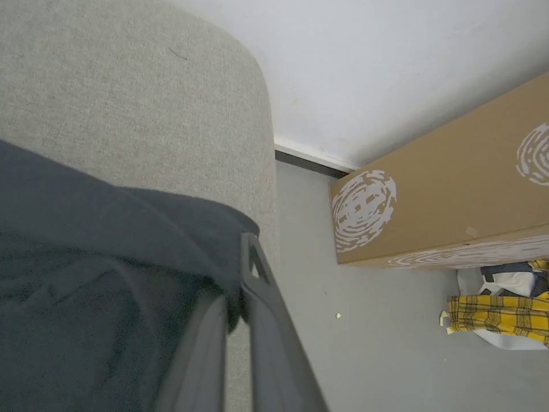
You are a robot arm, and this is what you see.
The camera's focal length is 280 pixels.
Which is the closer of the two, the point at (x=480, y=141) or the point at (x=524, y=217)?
point at (x=524, y=217)

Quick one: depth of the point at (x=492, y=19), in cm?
43.6

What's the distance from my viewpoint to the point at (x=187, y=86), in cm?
27.3

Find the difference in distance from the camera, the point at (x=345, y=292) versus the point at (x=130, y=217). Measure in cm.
59.7

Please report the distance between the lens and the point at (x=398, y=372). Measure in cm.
74.0

